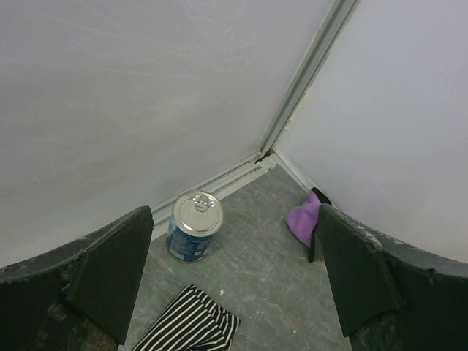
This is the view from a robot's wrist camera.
Report the distance the tin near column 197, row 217 lies ahead of the fingertips along the gripper's heading. Report lengths in m. -> Roughly 0.157 m
the striped cloth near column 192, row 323 less than 0.2 m from the end effector fingertips
(yes/no) -> No
how far left-right is the tin relative to the hand
Report lengths in m. -> 0.061 m left
